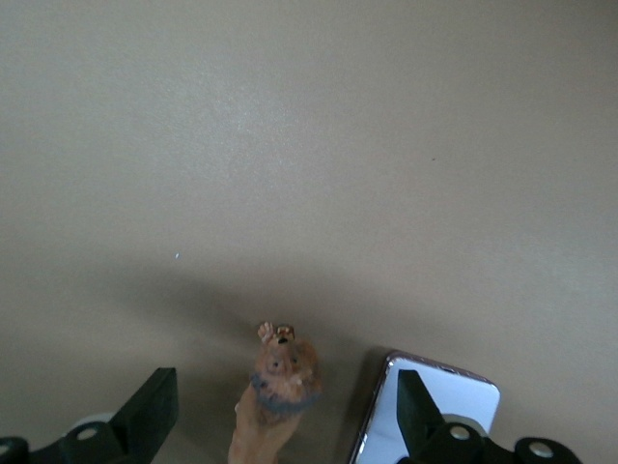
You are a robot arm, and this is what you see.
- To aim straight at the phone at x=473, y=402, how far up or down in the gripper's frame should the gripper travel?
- down 48 millimeters
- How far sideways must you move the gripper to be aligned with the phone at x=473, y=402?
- right 111 millimeters
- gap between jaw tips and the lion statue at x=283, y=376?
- approx. 3 millimeters
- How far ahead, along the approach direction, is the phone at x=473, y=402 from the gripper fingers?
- approx. 64 millimeters
